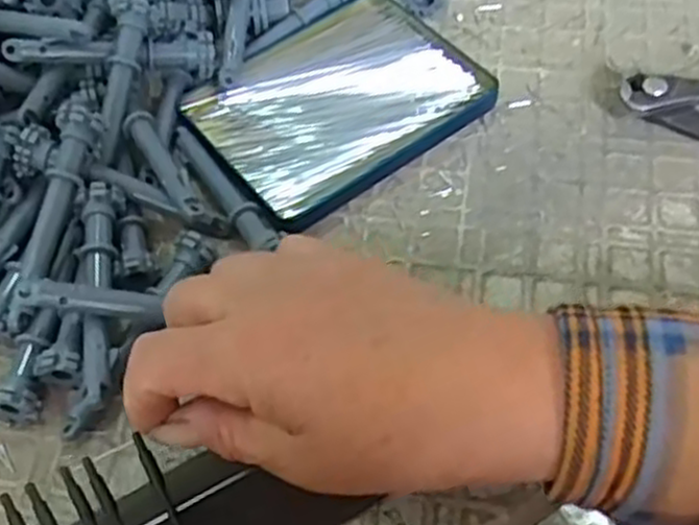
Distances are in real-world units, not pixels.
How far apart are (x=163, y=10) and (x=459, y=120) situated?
15.6 cm

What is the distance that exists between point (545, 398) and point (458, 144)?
0.601 feet

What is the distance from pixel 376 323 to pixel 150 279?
5.21 inches

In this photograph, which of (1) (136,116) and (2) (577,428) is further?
(1) (136,116)

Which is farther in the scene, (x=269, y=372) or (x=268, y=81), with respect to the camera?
(x=268, y=81)

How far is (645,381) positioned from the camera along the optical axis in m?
0.218

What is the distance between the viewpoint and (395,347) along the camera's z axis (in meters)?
0.225

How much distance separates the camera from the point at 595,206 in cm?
35.7

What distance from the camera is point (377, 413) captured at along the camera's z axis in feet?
0.721

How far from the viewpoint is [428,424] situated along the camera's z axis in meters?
0.220

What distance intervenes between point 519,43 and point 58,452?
0.964 feet

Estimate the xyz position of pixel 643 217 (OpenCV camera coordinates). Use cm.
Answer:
(12.6, -1.9, 35.2)

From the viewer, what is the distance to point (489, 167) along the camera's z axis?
1.219 feet

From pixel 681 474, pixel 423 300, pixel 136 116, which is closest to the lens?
pixel 681 474

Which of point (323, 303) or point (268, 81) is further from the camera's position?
point (268, 81)

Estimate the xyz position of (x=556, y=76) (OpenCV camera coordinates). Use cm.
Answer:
(10.1, -9.1, 40.1)

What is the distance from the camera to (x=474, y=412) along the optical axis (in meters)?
0.219

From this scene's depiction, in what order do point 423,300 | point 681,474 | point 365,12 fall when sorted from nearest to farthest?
point 681,474 < point 423,300 < point 365,12

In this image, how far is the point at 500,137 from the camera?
1.253 feet

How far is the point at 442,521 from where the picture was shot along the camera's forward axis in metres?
0.283

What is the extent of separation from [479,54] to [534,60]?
2.7cm

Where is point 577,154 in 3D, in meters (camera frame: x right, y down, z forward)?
(0.104, -0.049, 0.374)

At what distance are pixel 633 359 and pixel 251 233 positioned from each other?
171mm
